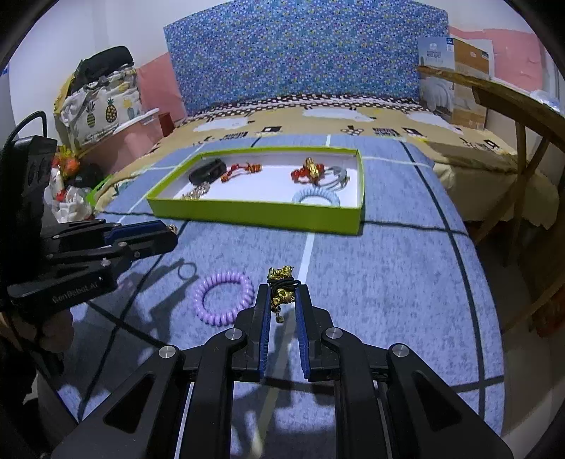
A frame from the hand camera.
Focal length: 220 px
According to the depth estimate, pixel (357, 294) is 15.8 centimeters from the camera.
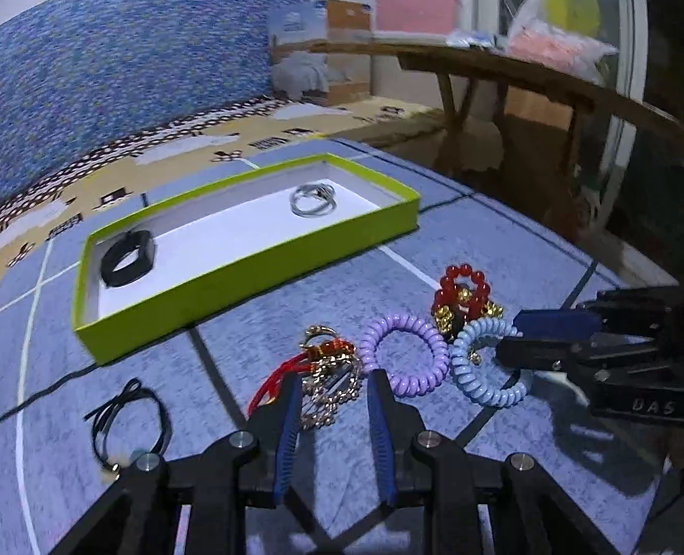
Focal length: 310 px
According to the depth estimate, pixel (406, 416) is 8.8 centimeters from the camera.
